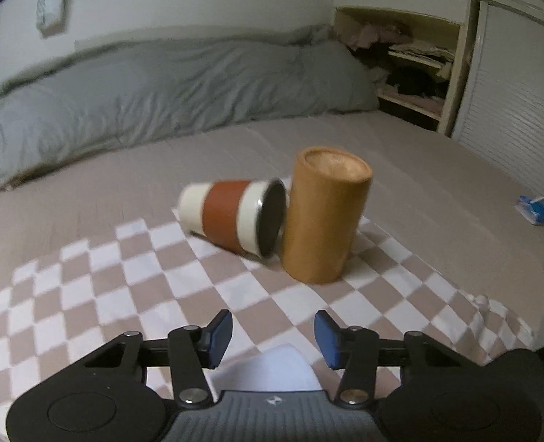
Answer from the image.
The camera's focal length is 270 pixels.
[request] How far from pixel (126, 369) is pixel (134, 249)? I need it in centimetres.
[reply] ~24.9 centimeters
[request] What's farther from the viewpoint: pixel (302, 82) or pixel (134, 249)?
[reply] pixel (302, 82)
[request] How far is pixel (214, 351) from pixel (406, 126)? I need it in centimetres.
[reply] ~131.9 centimeters
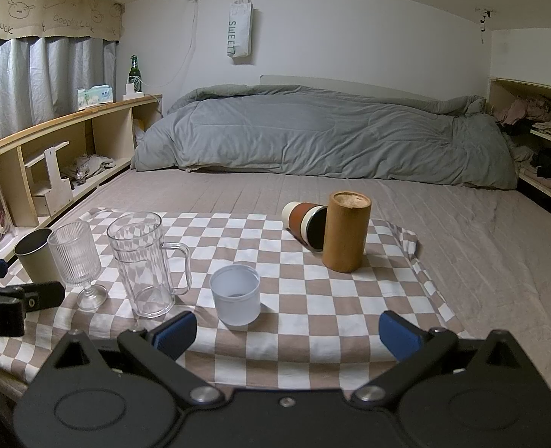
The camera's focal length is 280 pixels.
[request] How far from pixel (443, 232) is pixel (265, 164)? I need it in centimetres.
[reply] ~73.3 centimeters
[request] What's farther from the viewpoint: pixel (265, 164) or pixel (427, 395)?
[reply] pixel (265, 164)
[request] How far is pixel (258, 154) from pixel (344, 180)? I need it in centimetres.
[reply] ~36.6 centimeters
